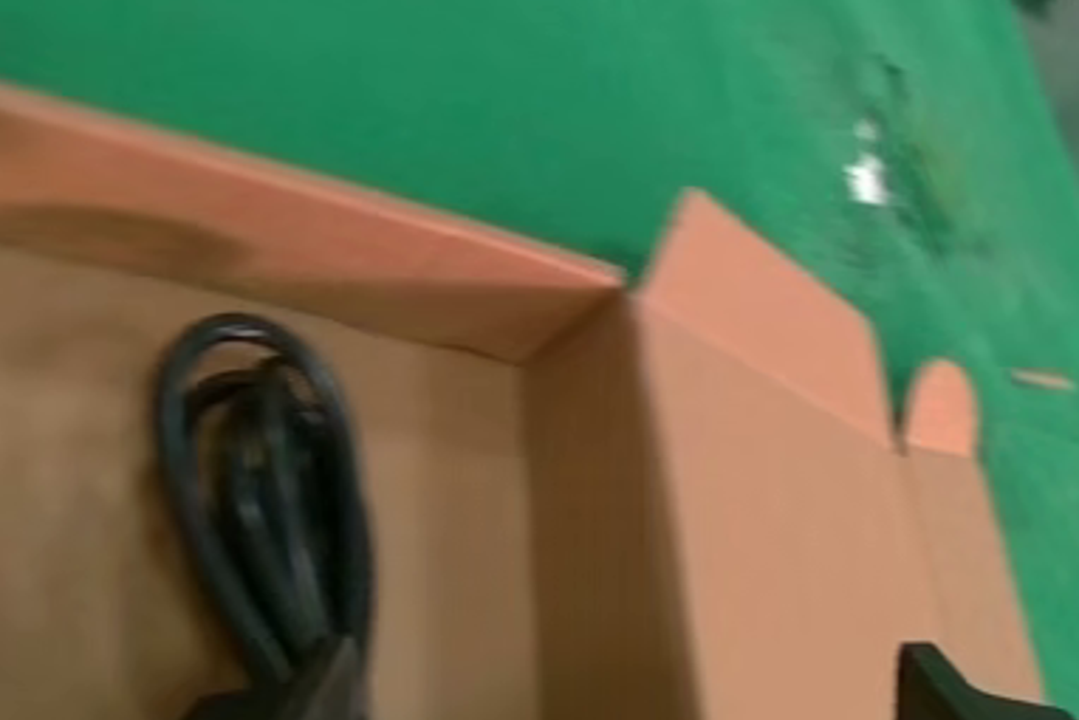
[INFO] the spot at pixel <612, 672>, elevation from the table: 2.3 cm
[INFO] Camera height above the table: 24.7 cm
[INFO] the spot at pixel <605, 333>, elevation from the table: 3.7 cm
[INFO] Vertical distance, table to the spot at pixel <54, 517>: 0.0 cm
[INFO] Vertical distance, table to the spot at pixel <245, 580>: 2.2 cm
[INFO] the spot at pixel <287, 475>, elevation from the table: 3.0 cm
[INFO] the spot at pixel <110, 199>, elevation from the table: 2.7 cm
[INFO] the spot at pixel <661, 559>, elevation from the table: 4.4 cm
